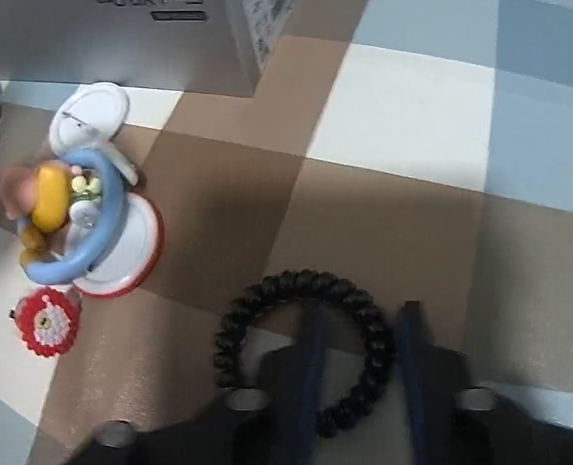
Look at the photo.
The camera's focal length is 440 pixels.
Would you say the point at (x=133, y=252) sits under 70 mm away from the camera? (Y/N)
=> N
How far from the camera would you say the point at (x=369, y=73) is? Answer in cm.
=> about 16.7 cm
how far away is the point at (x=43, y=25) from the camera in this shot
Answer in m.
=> about 0.158 m
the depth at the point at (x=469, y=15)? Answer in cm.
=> about 17.4 cm
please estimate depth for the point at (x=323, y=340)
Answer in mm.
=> about 105 mm
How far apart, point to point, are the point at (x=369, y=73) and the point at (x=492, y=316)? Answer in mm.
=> about 105 mm
